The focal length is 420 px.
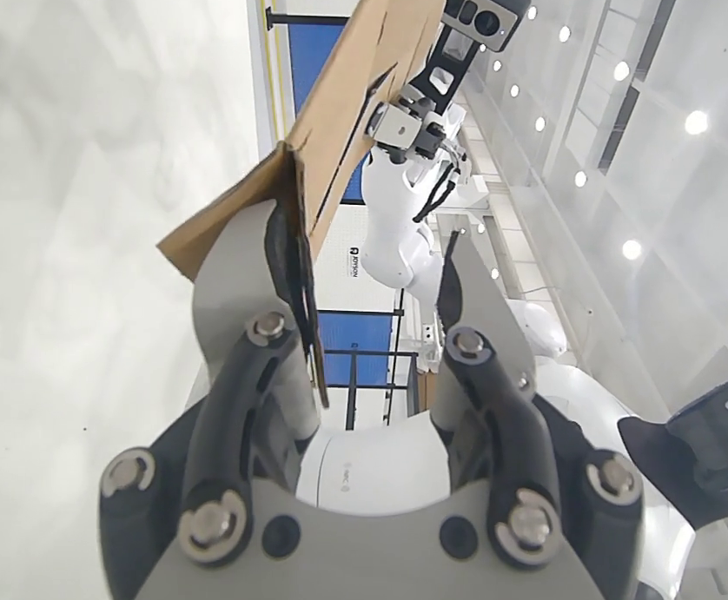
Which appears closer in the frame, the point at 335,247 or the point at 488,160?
the point at 335,247

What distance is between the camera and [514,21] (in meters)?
0.248

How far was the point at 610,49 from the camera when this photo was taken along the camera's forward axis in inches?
177.37

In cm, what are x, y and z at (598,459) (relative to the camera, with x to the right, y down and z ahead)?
(4.1, 2.8, 7.3)

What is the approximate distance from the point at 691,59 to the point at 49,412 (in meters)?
5.420

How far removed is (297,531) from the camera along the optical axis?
2.59 inches

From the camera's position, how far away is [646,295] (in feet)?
14.389

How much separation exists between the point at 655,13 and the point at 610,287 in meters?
3.135

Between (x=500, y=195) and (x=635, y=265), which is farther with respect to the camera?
(x=500, y=195)

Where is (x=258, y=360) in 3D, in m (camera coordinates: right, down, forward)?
(-0.020, 0.012, 0.082)

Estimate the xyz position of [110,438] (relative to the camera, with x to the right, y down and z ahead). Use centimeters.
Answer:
(-21.6, 11.8, 36.9)

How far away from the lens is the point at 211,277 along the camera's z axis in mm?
98

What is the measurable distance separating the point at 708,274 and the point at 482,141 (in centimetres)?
426.2

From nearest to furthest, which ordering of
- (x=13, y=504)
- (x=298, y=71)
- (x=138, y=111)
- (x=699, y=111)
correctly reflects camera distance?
(x=13, y=504) < (x=138, y=111) < (x=298, y=71) < (x=699, y=111)

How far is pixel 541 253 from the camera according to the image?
5925 millimetres

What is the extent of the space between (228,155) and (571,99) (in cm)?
595.9

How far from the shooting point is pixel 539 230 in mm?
5967

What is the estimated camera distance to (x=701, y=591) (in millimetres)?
3961

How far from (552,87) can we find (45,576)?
6967mm

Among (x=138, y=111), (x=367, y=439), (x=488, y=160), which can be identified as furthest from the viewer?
(x=488, y=160)

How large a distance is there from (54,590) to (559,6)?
7224 millimetres

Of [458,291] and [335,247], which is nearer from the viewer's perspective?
[458,291]

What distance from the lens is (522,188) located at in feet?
20.596
